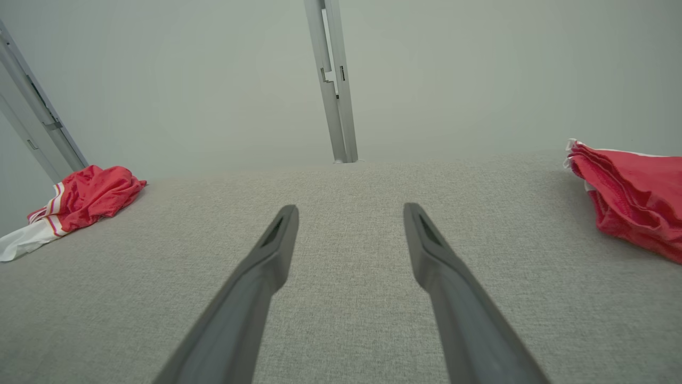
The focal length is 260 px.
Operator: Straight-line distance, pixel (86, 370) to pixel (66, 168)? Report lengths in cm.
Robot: Approximately 114 centimetres
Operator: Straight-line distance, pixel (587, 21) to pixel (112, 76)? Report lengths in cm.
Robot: Approximately 128 centimetres
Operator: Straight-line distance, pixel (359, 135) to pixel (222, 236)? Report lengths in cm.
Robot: Approximately 53 centimetres
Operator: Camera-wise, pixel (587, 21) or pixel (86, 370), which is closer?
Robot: Pixel (86, 370)
